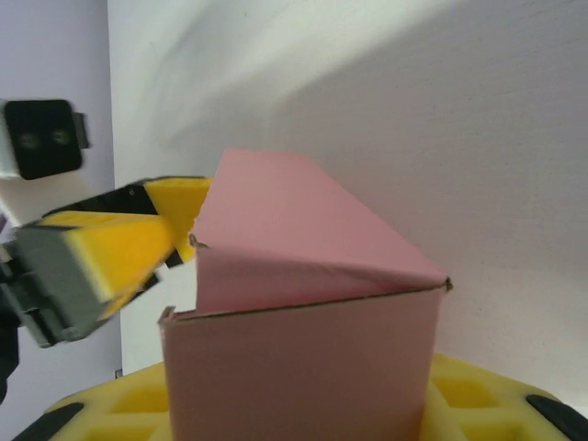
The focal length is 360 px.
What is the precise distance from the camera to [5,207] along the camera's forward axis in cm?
17.0

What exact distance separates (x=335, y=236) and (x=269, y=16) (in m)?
0.22

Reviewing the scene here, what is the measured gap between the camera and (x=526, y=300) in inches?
4.81

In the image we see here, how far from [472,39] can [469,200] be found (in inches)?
2.35

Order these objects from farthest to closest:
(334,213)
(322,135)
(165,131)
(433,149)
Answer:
(165,131)
(322,135)
(433,149)
(334,213)

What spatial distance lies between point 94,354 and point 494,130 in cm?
70.1

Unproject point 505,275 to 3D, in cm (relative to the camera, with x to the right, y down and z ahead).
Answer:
(7.5, 2.0, 12.7)

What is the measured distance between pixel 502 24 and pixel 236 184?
0.11 m

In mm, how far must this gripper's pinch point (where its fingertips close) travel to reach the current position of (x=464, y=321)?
80

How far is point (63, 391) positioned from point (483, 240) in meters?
0.71

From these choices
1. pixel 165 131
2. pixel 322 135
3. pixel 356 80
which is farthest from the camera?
pixel 165 131

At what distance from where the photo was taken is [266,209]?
0.07m

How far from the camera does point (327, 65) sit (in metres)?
0.19

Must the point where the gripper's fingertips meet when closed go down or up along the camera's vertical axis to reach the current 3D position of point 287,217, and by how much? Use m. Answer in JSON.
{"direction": "up", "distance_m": 0.036}

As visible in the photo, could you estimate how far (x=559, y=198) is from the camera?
113 millimetres

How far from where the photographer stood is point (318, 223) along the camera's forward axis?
70mm

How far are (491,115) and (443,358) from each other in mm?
92

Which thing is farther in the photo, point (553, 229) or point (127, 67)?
point (127, 67)

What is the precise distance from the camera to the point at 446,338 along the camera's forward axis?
0.15m

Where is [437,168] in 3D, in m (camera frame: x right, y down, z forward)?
(0.058, -0.021, 0.146)

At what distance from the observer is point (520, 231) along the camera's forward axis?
12.3 cm

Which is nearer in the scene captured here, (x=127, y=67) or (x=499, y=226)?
(x=499, y=226)

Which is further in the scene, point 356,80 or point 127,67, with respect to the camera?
point 127,67

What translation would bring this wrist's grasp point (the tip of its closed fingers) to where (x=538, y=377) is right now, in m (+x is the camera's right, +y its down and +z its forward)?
(0.081, 0.018, 0.027)

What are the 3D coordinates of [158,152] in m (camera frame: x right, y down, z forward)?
(-0.162, -0.080, 0.422)

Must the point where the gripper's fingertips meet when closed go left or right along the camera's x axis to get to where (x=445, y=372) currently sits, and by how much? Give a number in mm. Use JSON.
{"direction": "right", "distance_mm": 30}

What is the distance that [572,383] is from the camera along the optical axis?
0.372 ft
